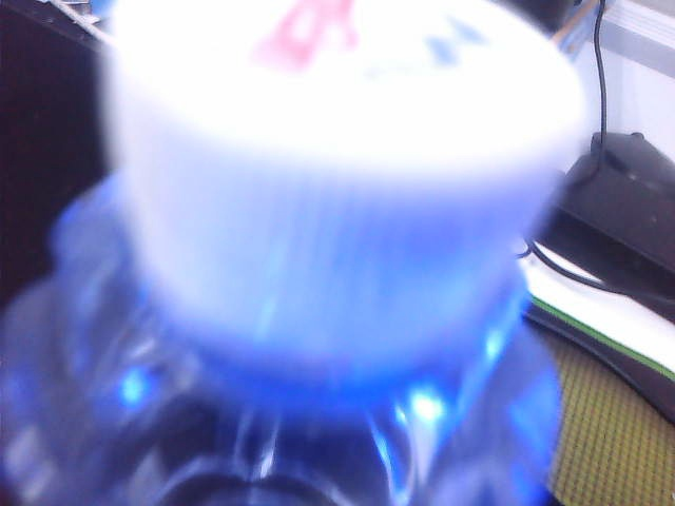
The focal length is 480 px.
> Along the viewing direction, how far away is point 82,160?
around 0.244 metres
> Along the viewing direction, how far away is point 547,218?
around 0.291 metres
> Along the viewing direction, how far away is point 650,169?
around 0.347 metres
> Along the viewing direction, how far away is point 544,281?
around 0.280 metres
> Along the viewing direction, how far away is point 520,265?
around 0.285 metres
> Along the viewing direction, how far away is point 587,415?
around 0.223 metres
